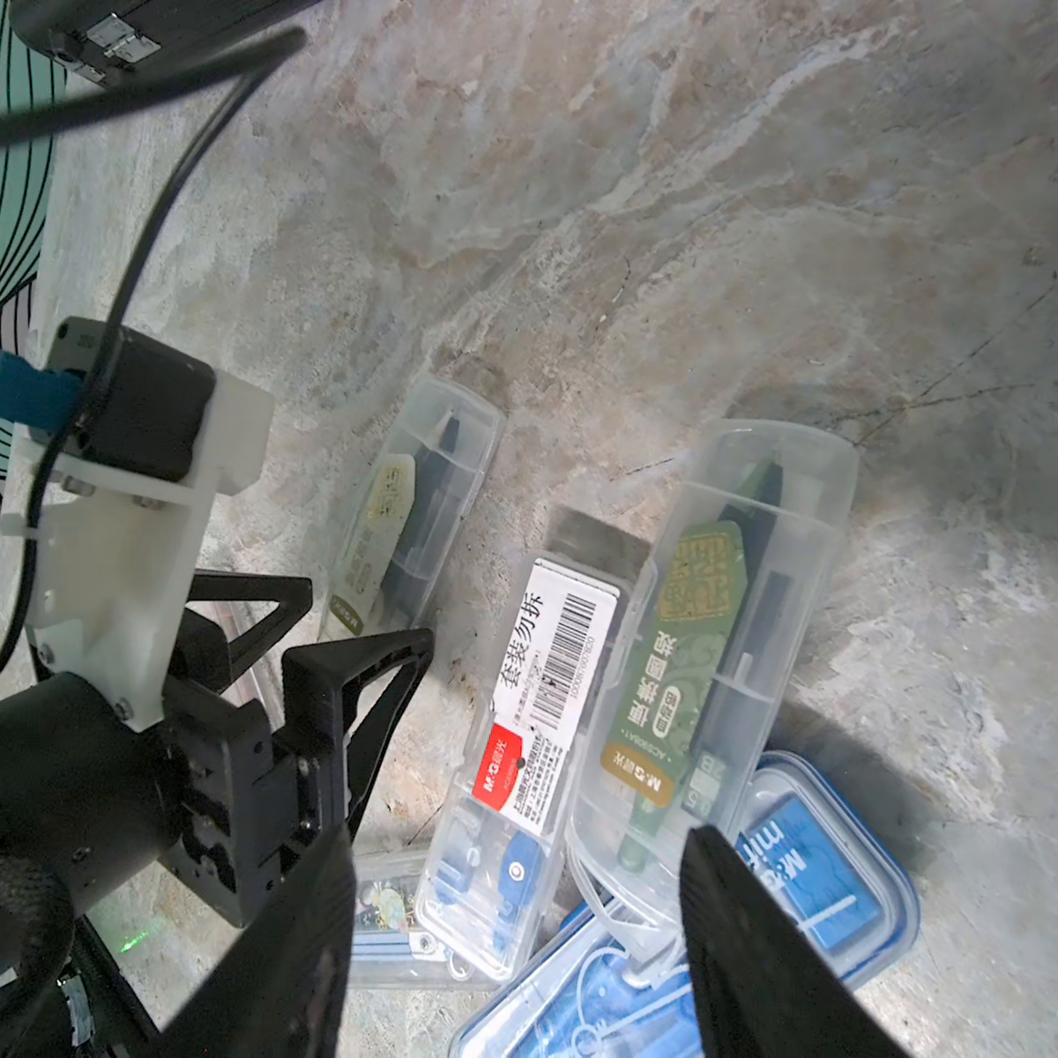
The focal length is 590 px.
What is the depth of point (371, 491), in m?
0.257
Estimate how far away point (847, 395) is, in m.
0.167
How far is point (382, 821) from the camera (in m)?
0.249
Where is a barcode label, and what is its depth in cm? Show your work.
Location: (565, 611)
Edge pixels: (503, 814), (578, 573)
Size in the image = sqrt((578 - 503)^2 + (814 - 573)^2) = 252 px
Real size ≈ 7.7 cm
Depth = focal length * real size / size in the image = 590 * 7.7 / 252 = 18.0 cm
